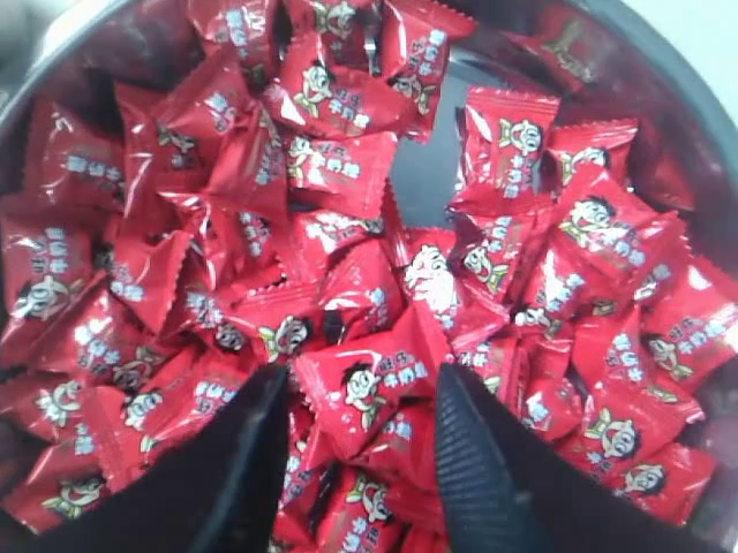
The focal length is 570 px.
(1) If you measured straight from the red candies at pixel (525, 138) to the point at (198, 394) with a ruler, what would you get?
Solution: 5 inches
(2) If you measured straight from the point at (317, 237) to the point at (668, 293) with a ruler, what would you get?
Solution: 4 inches
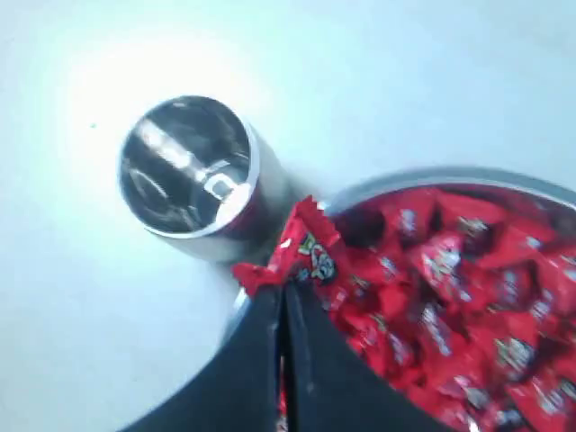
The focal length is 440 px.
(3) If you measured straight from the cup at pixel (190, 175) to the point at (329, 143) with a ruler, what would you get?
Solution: 3 inches
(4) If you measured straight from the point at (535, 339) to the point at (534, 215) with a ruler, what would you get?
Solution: 2 inches
